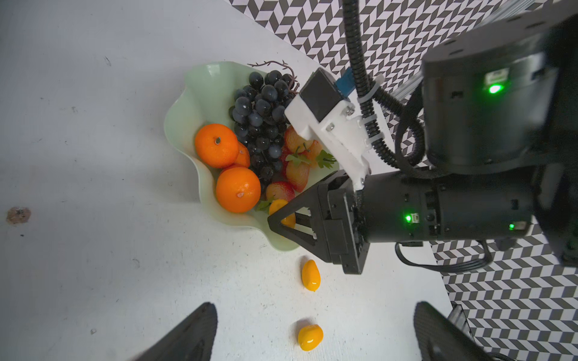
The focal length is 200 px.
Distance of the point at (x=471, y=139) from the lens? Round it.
4 inches.
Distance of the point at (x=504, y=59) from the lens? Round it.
3 inches.
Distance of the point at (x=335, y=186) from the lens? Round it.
7 inches.
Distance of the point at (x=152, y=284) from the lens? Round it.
7 inches.
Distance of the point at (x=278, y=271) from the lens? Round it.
10 inches.
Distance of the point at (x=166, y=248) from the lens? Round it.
8 inches.
